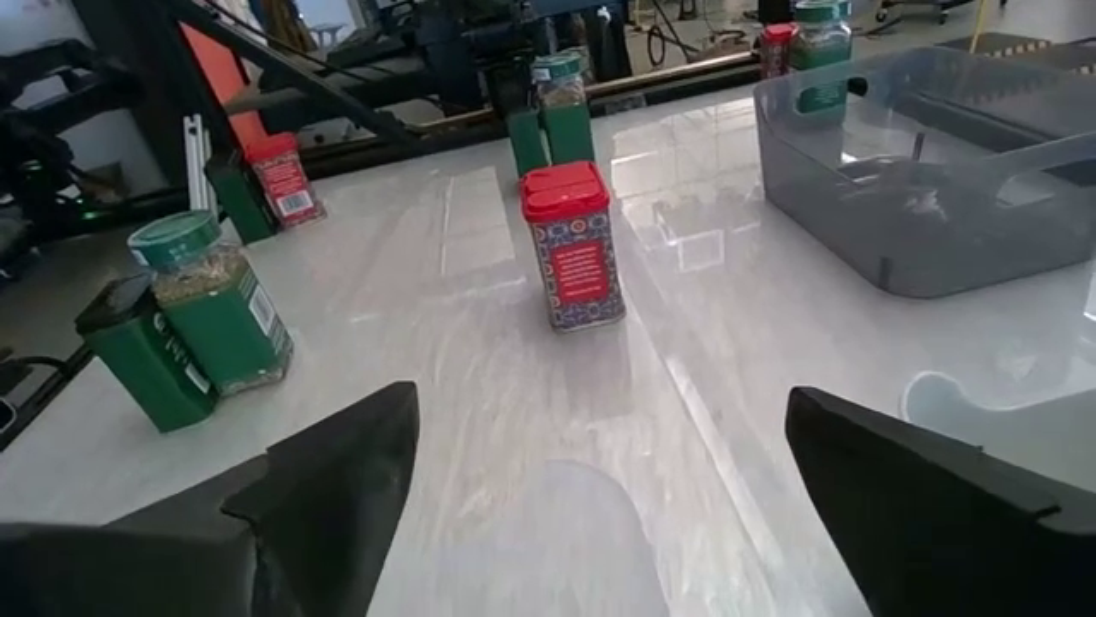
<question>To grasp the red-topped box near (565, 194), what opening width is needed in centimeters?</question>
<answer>4.3 cm</answer>
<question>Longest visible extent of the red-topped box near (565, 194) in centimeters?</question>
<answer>10.4 cm</answer>
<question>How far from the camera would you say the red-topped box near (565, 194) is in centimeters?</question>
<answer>32.4 cm</answer>
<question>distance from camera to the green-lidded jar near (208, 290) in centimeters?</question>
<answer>31.7 cm</answer>
